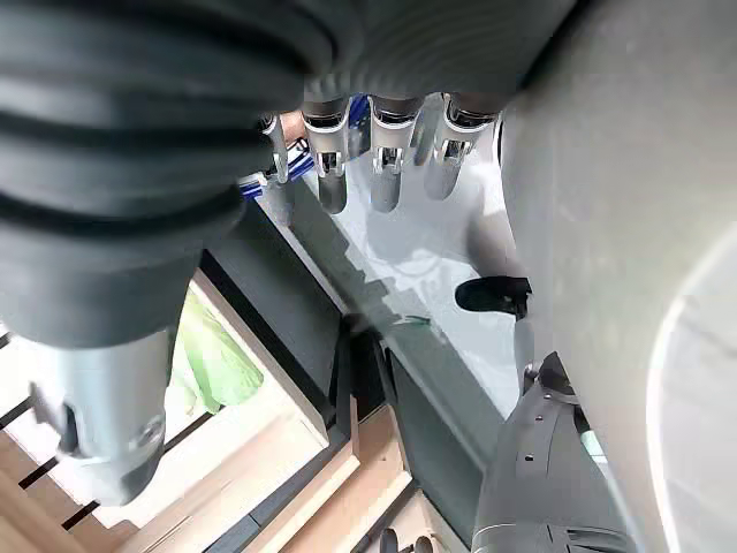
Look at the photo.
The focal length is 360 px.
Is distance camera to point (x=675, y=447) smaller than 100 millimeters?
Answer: Yes
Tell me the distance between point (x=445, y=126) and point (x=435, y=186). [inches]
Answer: ~1.5 inches
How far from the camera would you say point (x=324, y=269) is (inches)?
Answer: Somewhere near 32.1 inches.
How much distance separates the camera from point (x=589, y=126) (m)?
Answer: Point (x=589, y=126) sits about 0.070 meters away.
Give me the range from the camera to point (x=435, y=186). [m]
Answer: I'd say 0.178 meters.
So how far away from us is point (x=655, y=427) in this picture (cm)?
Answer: Depth: 6.8 centimeters.
